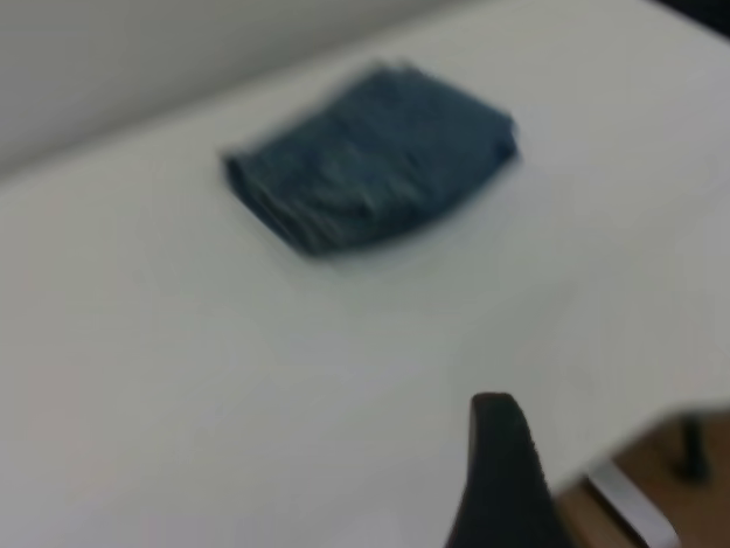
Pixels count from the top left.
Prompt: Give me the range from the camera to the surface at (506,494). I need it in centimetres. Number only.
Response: 9.2

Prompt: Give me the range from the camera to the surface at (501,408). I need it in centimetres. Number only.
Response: 12.2

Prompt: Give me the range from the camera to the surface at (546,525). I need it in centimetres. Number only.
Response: 8.5

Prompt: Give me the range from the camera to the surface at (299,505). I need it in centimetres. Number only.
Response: 45.8

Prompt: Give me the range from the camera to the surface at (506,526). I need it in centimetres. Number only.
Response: 8.5

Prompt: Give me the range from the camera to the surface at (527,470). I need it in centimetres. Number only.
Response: 9.9

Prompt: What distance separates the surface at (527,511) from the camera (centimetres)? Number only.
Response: 8.9

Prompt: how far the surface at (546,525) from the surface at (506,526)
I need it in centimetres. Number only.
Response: 0.5

